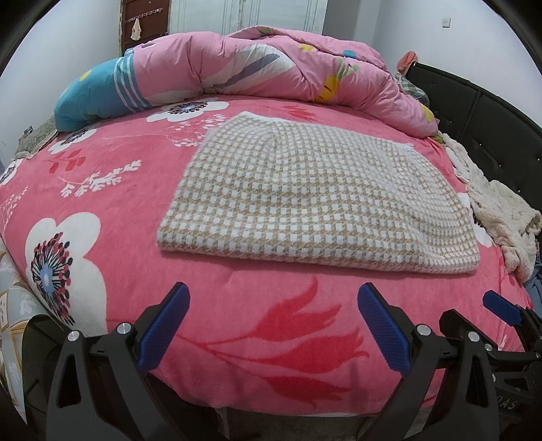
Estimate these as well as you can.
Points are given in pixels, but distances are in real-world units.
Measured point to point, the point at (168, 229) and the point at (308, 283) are 14.3 cm apart.
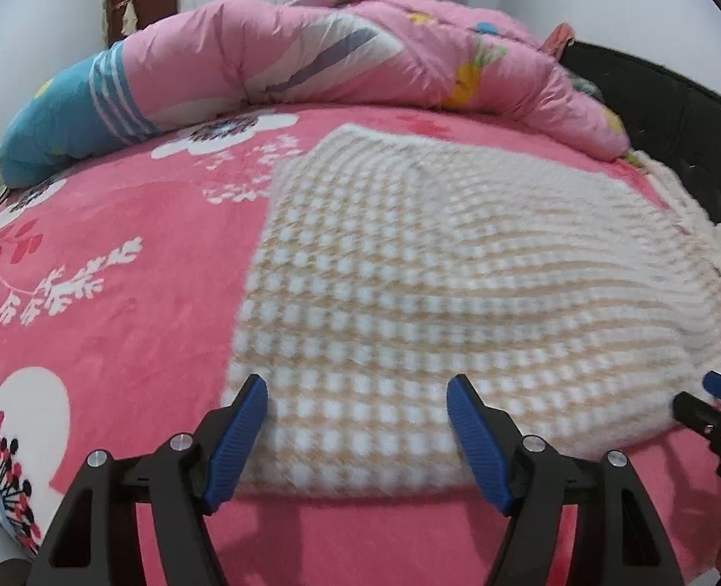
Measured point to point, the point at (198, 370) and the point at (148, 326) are 5.0 cm apart.
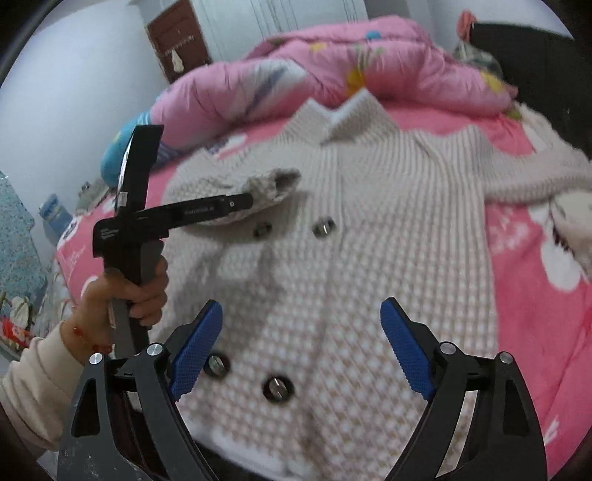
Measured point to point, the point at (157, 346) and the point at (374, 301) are 17.2 cm apart.
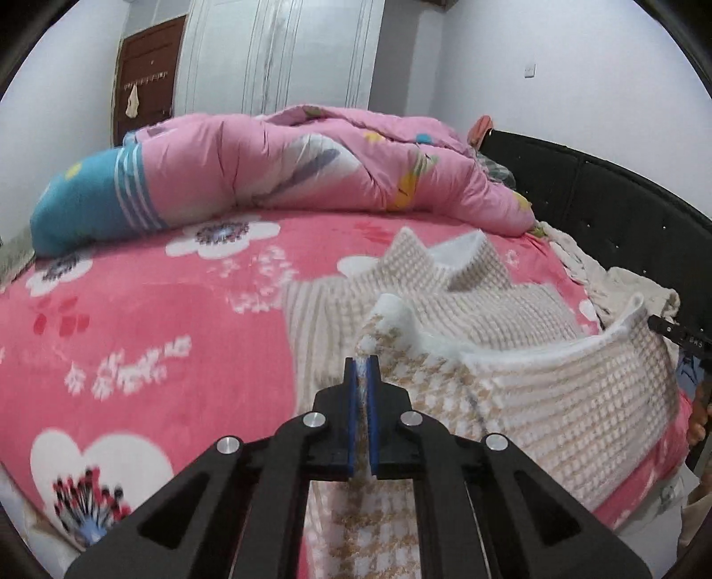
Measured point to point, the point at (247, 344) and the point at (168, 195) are 42.7 cm apart.
